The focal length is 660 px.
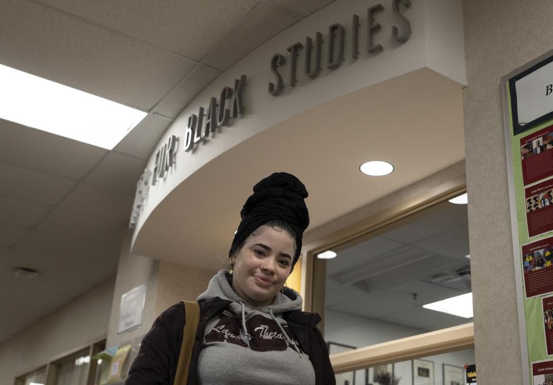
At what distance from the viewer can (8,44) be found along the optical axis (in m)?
3.36

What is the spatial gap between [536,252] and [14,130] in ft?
10.7

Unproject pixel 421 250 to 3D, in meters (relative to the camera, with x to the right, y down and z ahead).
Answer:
(0.74, 0.30, 3.33)

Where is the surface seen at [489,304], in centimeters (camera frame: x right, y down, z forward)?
(69, 36, 213)

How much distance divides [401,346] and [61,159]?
2576mm

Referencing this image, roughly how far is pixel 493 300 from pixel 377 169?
3.90 ft

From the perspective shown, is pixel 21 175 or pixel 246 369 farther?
pixel 21 175

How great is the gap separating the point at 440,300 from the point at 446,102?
1027 millimetres

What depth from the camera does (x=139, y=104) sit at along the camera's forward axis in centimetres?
382

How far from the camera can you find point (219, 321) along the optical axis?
154 cm

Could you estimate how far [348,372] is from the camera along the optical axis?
3600 mm

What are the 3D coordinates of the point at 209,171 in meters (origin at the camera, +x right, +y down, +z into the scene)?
(-0.34, -0.10, 3.32)

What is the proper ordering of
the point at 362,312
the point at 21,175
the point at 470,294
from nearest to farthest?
the point at 470,294, the point at 362,312, the point at 21,175

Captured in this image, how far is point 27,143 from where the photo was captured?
425 cm

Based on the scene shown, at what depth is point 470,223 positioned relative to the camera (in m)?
2.29

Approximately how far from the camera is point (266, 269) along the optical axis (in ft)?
5.21

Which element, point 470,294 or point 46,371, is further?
point 46,371

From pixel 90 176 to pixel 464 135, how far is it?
290 centimetres

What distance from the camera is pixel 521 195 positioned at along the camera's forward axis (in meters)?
2.11

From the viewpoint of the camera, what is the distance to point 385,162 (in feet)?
10.2

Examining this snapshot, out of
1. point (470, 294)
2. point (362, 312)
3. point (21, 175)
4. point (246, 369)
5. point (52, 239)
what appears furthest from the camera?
point (52, 239)

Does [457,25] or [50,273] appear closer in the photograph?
[457,25]

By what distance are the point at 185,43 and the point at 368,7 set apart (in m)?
1.05
